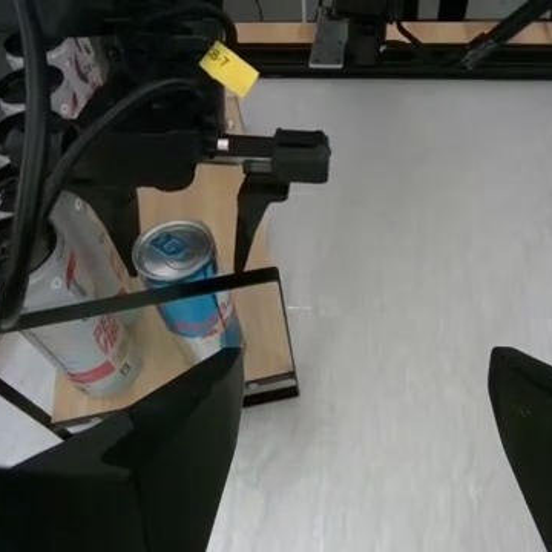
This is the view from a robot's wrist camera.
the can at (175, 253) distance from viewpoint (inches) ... 12
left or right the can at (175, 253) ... left
